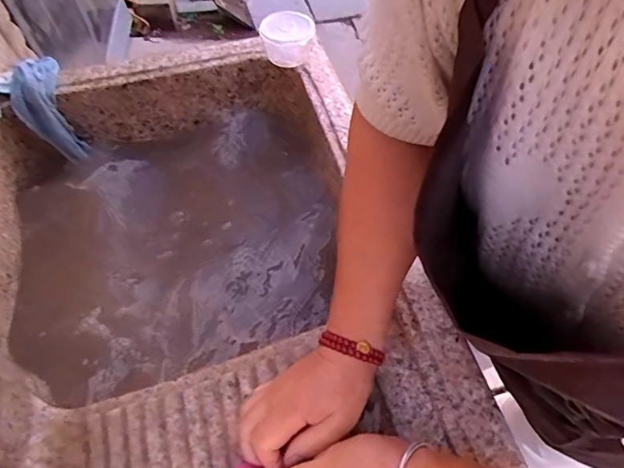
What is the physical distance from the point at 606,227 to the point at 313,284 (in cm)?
45.2

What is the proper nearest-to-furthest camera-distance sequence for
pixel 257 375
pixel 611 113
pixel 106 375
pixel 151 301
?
1. pixel 611 113
2. pixel 257 375
3. pixel 106 375
4. pixel 151 301

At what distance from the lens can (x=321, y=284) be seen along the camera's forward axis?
2.032 feet

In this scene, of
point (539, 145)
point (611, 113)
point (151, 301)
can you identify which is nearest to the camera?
point (611, 113)

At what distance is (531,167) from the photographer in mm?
214

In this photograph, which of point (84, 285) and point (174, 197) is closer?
point (84, 285)

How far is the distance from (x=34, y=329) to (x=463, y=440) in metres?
0.521

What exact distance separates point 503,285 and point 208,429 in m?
0.321

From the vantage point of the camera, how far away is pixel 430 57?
26.5 cm

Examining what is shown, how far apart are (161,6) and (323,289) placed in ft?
5.802

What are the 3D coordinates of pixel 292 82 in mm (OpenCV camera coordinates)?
(-30, -227, 690)

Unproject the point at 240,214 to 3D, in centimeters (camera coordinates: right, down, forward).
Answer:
(-10.4, -2.9, 66.8)

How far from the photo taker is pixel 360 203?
377mm

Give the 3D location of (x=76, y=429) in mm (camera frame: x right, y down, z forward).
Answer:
(-239, 199, 470)

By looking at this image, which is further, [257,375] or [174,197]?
[174,197]

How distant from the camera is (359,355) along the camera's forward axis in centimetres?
39.7

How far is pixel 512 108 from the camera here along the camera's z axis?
0.644ft

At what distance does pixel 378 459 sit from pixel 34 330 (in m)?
0.466

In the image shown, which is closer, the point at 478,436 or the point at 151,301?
the point at 478,436

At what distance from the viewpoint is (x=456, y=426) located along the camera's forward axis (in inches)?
15.55

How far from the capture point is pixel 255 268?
0.619 metres

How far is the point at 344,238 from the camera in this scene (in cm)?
38.2

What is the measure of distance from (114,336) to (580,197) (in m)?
0.530
